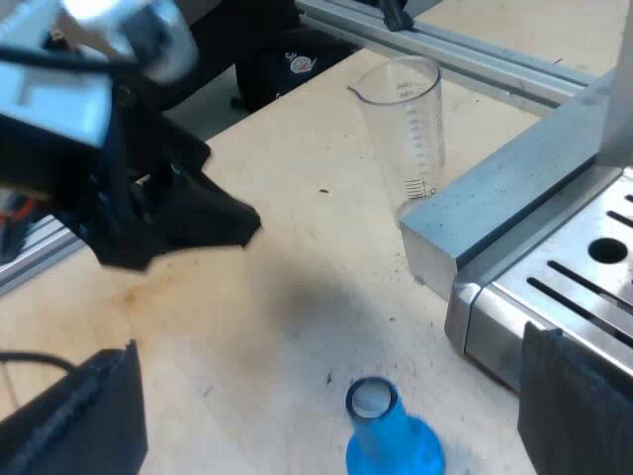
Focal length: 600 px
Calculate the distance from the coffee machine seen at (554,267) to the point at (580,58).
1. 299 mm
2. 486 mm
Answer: 1
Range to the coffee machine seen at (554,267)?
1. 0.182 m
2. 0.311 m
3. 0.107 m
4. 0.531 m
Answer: 2
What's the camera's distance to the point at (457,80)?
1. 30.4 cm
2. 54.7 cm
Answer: 2
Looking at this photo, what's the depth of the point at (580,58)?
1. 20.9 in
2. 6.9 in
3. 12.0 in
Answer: 1
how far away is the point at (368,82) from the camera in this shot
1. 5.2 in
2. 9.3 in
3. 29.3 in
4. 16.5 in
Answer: 4
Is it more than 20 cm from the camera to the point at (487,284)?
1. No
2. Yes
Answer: 2
